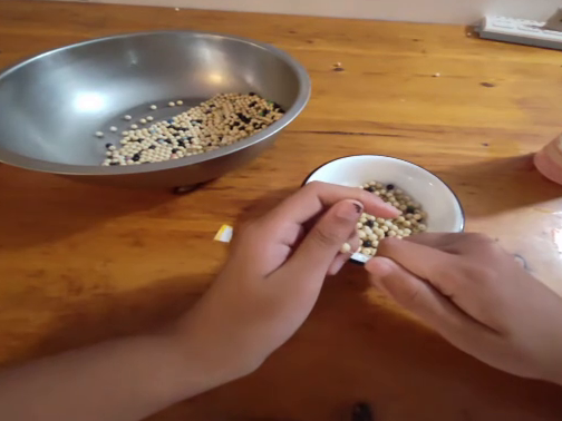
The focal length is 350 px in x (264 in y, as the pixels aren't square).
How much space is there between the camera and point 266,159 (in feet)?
1.05

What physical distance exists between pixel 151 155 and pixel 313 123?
0.530 ft

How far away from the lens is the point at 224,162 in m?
0.32

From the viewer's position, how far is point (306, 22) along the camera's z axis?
1.686 ft

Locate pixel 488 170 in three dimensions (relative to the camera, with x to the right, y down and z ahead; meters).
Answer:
(0.195, -0.047, 0.311)

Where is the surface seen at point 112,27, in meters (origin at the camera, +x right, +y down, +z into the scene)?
(-0.259, -0.365, 0.485)

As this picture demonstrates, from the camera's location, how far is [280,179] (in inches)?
12.07

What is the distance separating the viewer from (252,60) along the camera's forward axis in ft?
0.98

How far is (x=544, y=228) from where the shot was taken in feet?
0.91

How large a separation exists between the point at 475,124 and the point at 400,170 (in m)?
0.17

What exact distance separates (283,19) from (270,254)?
0.57 metres

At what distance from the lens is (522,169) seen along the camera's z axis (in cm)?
31.3

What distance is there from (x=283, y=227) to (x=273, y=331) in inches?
2.25

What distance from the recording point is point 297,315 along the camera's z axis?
171mm

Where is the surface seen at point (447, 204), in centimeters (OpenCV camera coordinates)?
(12.1, -0.5, 25.0)

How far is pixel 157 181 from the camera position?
30.5 cm

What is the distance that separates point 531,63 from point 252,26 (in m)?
0.43

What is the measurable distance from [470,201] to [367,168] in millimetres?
104
